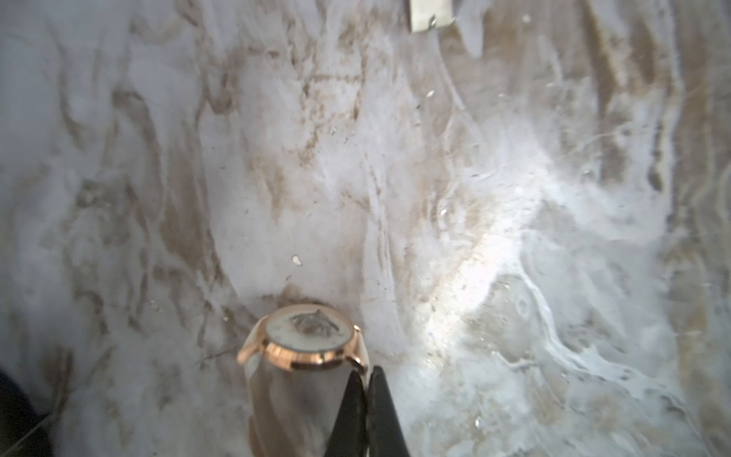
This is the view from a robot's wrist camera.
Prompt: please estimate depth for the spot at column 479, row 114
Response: 3.7 in.

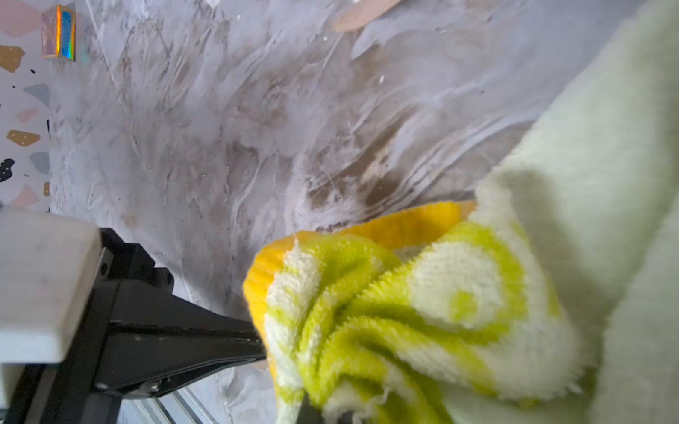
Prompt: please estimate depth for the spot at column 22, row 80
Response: 19.4 in.

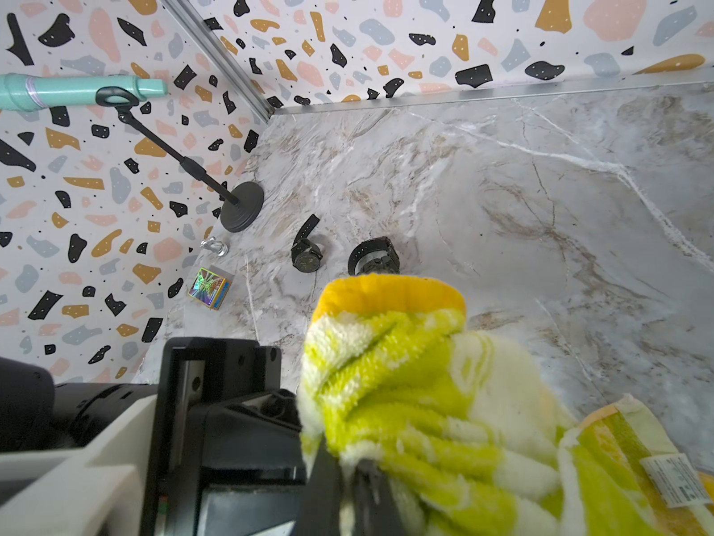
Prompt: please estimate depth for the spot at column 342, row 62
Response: 22.8 in.

